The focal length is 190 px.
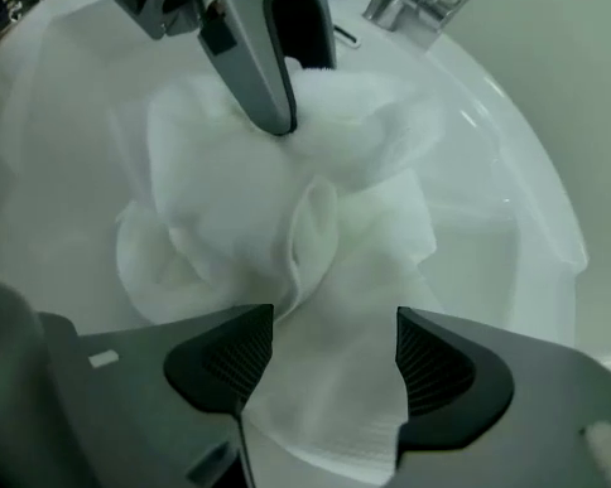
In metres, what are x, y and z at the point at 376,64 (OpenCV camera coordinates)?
(0.067, -0.177, 0.130)

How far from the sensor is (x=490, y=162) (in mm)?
135

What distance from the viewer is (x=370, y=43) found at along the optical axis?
13.0cm

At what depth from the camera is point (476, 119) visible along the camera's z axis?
0.136 metres

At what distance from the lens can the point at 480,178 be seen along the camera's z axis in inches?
5.26

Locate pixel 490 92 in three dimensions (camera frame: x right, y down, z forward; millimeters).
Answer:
(222, -178, 120)

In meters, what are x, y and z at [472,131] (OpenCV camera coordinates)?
(0.179, -0.117, 0.135)

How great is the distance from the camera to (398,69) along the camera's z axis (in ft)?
0.427

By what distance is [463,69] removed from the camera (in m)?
0.124

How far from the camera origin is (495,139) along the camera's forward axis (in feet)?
0.443

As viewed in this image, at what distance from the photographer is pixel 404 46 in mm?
134

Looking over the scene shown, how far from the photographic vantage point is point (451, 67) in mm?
130
